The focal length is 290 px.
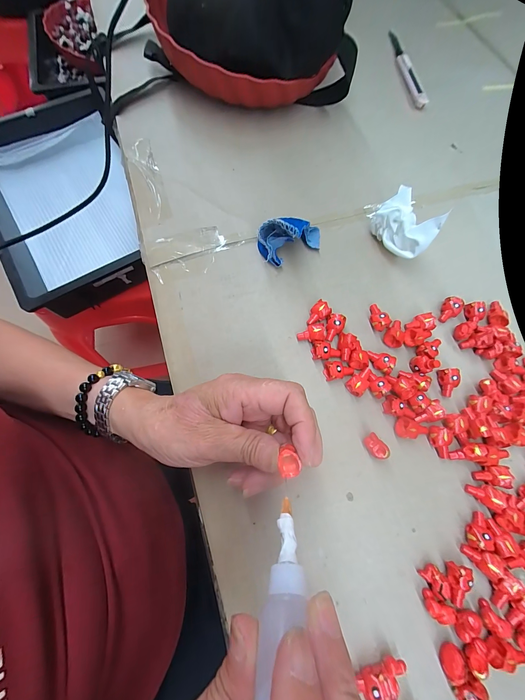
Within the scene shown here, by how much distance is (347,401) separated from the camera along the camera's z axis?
0.255 m

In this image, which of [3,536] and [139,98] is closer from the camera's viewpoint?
[3,536]

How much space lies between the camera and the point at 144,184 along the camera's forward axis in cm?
32.7

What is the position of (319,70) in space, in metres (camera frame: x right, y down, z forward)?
(0.065, -0.320, 0.333)

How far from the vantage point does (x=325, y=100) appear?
38.2 cm

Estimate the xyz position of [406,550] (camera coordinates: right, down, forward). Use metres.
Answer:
(0.109, 0.151, 0.220)

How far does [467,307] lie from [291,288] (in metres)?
0.169

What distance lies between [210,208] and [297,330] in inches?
6.42

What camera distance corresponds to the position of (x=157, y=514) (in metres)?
0.260

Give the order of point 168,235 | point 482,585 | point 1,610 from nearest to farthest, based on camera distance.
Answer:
1. point 1,610
2. point 482,585
3. point 168,235

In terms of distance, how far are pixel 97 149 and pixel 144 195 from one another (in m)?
0.536

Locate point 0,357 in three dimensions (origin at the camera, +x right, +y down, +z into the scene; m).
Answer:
(-0.213, 0.007, 0.238)

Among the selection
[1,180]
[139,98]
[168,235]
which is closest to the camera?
[168,235]

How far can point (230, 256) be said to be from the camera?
0.978 feet

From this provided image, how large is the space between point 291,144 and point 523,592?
48.1 centimetres

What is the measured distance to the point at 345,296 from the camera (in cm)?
28.1

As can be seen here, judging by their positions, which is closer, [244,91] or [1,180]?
[244,91]

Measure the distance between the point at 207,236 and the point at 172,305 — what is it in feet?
0.272

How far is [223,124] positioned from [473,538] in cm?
48.6

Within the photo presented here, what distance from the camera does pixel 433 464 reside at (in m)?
0.241

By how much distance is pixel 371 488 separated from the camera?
9.14 inches

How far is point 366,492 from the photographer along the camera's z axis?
23.1cm

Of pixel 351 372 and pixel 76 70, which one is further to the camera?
pixel 76 70
